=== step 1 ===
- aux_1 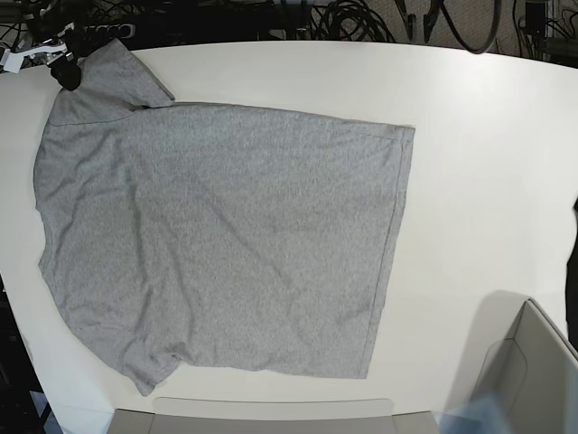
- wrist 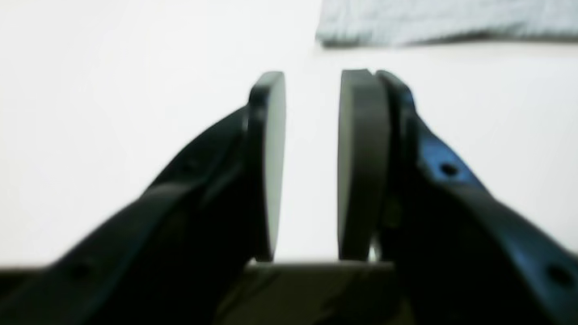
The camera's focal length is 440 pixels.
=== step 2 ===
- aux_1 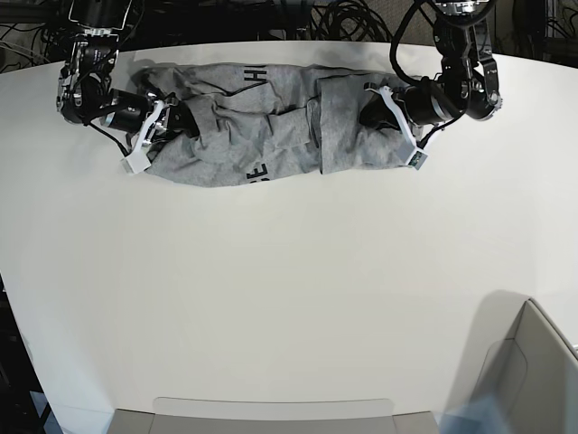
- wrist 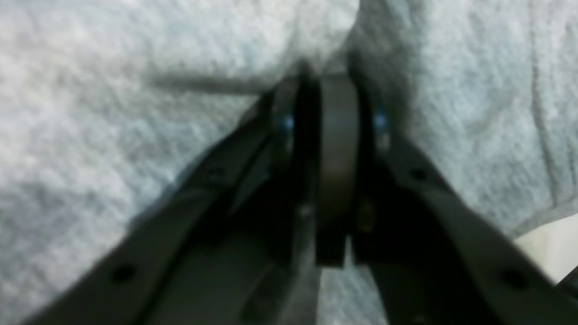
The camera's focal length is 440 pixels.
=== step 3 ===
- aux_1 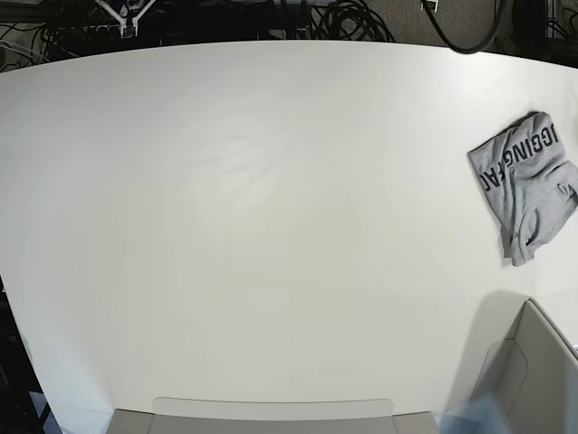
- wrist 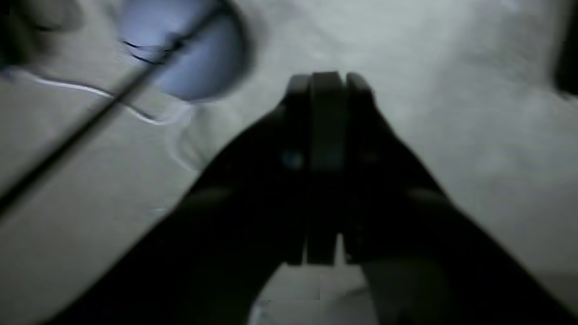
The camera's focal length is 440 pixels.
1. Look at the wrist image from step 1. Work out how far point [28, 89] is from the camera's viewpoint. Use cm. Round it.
Around 30 cm.
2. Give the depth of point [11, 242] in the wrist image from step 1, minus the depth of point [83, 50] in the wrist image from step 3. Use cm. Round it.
-14 cm.
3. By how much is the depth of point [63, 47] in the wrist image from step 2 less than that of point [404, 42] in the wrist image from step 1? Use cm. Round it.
13 cm.
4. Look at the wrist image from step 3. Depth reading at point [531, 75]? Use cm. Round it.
Around 27 cm.
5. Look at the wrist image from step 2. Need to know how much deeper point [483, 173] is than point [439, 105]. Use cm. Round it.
Around 2 cm.
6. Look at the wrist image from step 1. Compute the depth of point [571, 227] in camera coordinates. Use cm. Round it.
Around 16 cm.
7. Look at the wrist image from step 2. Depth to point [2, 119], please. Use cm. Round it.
Around 10 cm.
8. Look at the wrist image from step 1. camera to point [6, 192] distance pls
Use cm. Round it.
Around 25 cm.
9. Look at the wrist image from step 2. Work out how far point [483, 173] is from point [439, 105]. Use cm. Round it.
Around 4 cm.
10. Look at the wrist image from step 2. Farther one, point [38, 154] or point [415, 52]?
Point [415, 52].
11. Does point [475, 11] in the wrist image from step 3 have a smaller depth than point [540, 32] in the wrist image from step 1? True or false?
False.
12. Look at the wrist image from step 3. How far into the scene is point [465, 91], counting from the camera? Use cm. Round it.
Around 29 cm.
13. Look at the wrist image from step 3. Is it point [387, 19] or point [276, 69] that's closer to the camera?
Point [387, 19].
